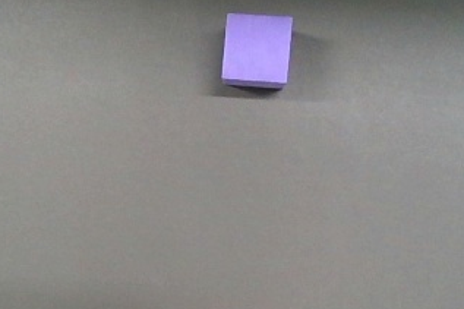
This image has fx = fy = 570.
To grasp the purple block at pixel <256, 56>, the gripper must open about 60 mm.
